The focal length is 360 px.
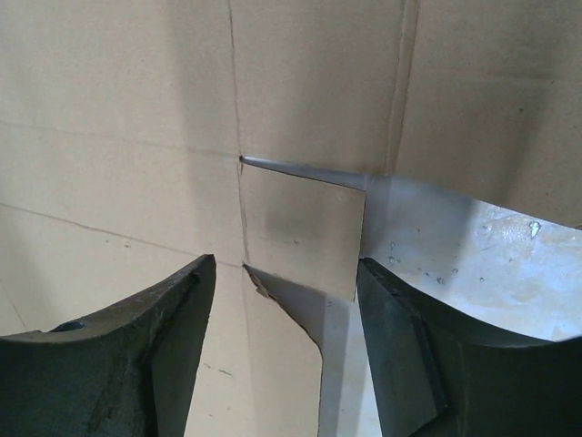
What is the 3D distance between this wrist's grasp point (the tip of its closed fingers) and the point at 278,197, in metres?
0.032

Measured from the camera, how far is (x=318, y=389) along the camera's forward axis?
210mm

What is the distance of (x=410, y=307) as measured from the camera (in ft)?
0.303

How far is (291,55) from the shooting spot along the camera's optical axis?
128 millimetres

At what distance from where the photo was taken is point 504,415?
0.181ft

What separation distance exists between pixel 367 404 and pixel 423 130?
0.156 m

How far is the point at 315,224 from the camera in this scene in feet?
0.515

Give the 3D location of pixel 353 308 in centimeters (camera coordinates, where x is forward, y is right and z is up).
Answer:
(17.0, 3.0, -4.1)

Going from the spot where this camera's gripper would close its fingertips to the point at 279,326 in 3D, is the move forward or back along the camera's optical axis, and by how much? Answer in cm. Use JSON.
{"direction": "forward", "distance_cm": 4.8}

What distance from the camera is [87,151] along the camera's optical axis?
193mm

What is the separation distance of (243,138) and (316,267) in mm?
67

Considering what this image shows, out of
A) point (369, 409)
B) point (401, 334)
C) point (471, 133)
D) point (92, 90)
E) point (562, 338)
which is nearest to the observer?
point (401, 334)

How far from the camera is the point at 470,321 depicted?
82mm

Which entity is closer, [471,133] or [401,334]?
[401,334]

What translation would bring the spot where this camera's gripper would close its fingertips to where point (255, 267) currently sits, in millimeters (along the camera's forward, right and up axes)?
(34, -14, -3)

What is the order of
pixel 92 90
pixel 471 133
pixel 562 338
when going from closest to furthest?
pixel 471 133 < pixel 562 338 < pixel 92 90

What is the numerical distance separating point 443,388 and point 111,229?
20.5 cm

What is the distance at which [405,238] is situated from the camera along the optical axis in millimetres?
143

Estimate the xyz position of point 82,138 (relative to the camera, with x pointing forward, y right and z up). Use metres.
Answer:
(0.189, -0.112, 0.044)

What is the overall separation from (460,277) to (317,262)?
6.1cm

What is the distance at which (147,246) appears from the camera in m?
0.209

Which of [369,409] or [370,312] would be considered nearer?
[370,312]

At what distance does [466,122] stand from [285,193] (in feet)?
0.245

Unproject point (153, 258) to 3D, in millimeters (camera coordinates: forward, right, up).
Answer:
(213, -82, -22)

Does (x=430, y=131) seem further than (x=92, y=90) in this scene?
No

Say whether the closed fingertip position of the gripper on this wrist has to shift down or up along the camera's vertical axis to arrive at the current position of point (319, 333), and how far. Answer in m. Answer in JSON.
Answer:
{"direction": "down", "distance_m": 0.039}

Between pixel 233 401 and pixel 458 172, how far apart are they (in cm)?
22.1
